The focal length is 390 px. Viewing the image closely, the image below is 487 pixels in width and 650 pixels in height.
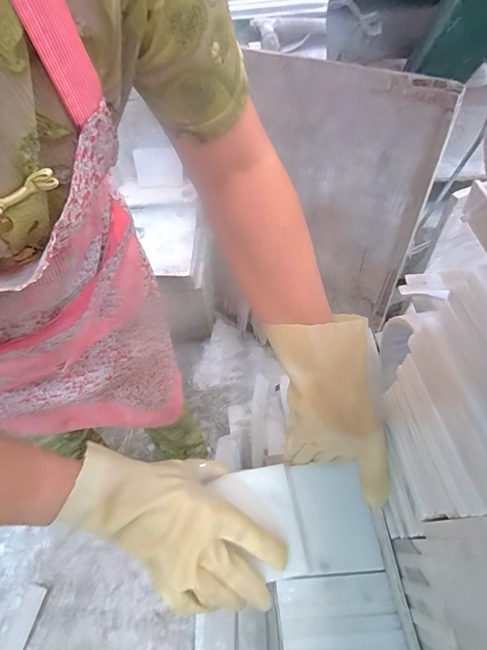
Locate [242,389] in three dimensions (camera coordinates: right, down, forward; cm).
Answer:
(-0.4, 18.4, 110.9)

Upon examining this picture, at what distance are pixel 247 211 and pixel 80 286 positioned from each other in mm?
217

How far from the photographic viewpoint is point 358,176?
72.4 centimetres

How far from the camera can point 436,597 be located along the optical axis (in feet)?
0.86

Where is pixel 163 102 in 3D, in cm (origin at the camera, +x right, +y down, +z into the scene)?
(-5.1, -14.0, 24.3)

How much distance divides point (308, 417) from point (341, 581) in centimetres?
14.8

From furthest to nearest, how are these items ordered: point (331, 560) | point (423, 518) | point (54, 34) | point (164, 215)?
point (164, 215), point (331, 560), point (423, 518), point (54, 34)

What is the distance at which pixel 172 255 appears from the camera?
0.98 m

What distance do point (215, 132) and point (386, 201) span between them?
1.761ft

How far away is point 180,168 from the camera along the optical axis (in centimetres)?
106.9

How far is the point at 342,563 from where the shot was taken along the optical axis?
35.4 centimetres

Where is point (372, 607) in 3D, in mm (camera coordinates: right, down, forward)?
(112, 244, 333)

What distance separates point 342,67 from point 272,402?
595 millimetres

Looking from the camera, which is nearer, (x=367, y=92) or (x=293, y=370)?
(x=293, y=370)

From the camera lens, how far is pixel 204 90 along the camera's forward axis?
0.23 meters

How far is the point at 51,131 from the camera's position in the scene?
0.21 metres

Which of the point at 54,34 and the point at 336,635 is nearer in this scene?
the point at 54,34

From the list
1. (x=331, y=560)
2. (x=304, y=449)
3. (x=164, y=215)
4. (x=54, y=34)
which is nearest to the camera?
(x=54, y=34)

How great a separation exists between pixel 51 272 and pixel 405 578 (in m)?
0.41

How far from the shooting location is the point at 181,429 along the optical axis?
761mm

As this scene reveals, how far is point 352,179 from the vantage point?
0.73 meters

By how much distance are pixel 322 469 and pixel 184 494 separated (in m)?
0.15

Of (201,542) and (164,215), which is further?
(164,215)
